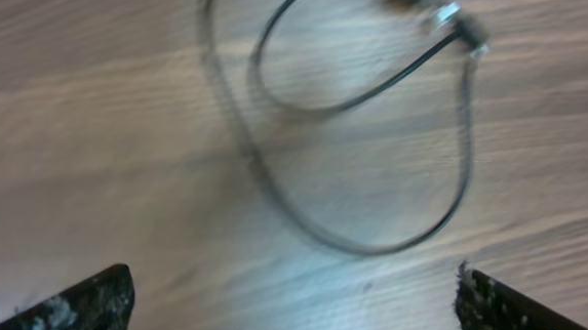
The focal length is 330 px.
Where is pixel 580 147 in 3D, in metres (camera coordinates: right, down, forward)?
(0.205, -0.013, 0.234)

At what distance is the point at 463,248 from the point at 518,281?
0.054m

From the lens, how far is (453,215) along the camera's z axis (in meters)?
0.249

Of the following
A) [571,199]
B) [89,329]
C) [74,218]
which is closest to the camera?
[89,329]

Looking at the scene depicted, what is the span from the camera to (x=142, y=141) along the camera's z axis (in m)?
0.249

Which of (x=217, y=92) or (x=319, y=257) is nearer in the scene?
(x=217, y=92)

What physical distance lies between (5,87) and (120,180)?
0.105m

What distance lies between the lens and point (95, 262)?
27.1 centimetres

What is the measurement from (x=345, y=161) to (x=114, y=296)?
183 millimetres

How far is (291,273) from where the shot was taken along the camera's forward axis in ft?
0.869

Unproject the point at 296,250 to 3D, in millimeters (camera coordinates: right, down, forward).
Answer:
(2, 67, 261)

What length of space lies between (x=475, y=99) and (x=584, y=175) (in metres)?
0.100

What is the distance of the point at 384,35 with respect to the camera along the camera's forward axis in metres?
0.225

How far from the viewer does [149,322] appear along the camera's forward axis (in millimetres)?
281

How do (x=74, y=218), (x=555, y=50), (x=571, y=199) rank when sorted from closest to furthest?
(x=555, y=50) → (x=571, y=199) → (x=74, y=218)

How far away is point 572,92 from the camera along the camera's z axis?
227 millimetres

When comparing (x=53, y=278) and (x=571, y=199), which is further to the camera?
(x=53, y=278)

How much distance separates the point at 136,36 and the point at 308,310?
9.62 inches

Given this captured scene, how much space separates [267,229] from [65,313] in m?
0.192

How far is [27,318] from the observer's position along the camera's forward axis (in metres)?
0.063

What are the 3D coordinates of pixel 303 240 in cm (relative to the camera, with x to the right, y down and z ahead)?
(0.7, 5.8, 25.9)

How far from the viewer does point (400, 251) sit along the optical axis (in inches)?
10.12
